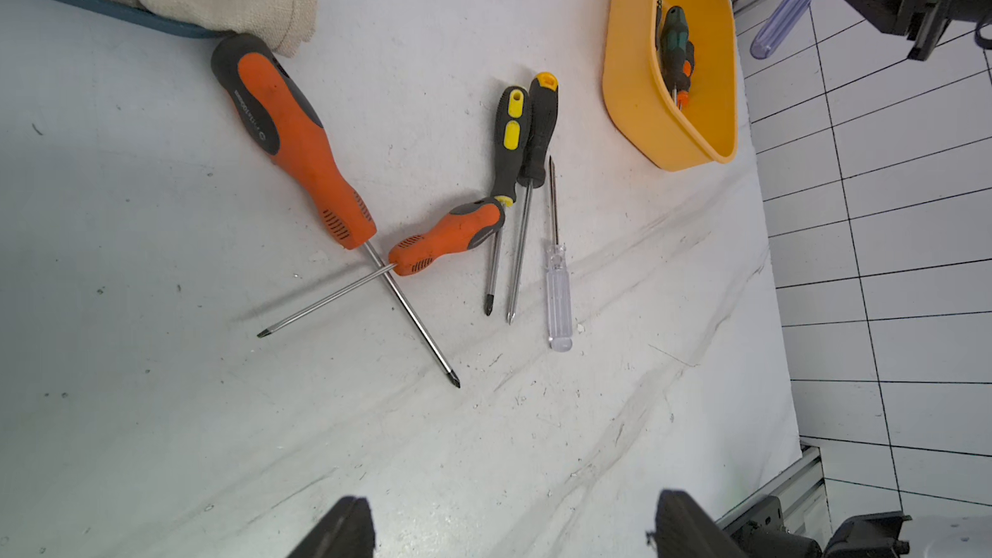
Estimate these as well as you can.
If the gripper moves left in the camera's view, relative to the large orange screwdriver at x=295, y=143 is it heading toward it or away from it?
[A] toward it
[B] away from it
A
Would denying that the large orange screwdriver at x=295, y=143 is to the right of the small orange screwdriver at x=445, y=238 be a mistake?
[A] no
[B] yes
A
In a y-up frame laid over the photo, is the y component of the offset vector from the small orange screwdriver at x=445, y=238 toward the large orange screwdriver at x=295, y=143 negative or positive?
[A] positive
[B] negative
A
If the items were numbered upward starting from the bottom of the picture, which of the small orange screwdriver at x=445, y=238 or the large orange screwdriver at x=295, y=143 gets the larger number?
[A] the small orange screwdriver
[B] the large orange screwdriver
B
